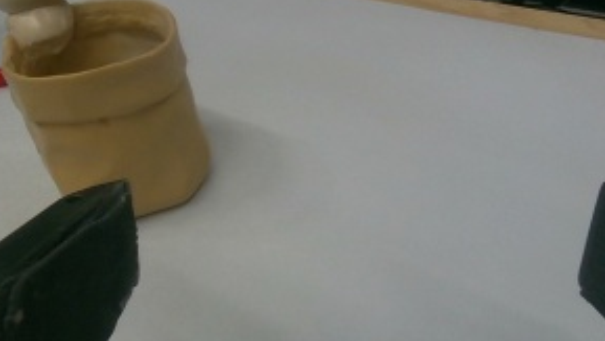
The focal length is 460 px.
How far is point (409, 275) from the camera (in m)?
0.182
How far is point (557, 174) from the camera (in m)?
0.225
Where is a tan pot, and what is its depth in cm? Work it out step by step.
Location: (103, 99)
Edge pixels: (31, 131), (190, 87)
Size in the image = √((190 − 31)² + (131 − 87)²) = 165 px
Real size ≈ 6.2 cm
Depth = focal length × real size / size in the image = 460 × 6.2 / 165 = 17.3 cm
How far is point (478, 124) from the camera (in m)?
0.259
